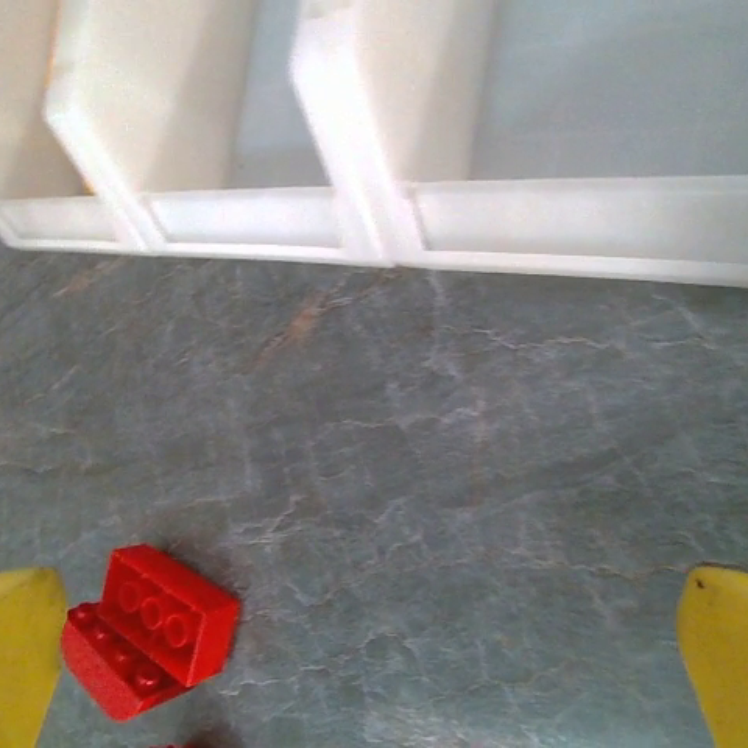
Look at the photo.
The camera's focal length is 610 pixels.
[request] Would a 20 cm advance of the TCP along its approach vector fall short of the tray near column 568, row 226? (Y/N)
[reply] N
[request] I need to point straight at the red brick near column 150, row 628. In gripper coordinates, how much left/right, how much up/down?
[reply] Left: 9.4 cm; down: 13.8 cm
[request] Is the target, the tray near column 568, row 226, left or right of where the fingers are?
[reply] Right
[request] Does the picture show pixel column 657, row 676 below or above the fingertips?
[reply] Below
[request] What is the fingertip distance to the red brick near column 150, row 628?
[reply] About 20.2 cm
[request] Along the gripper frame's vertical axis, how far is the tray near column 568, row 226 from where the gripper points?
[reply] Up: 3.7 cm
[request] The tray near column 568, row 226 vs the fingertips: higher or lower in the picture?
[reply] Higher
